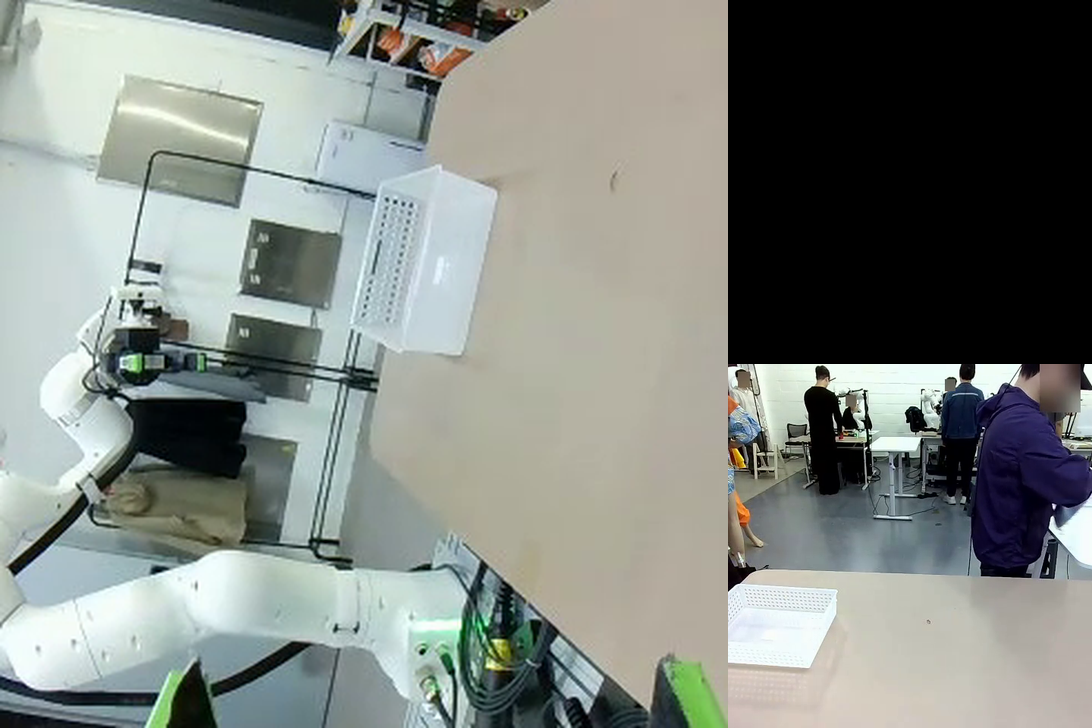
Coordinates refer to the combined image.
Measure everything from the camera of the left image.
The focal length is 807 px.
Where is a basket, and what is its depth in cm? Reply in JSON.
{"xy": [429, 265], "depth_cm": 84.4}
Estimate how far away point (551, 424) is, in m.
0.670
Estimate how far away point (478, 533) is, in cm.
78.3
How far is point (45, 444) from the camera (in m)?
3.848
